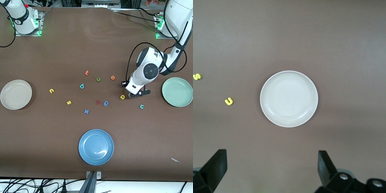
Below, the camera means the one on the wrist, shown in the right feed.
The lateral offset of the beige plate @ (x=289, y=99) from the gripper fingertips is 3 cm to the right.
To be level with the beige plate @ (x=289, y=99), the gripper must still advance 39 cm.
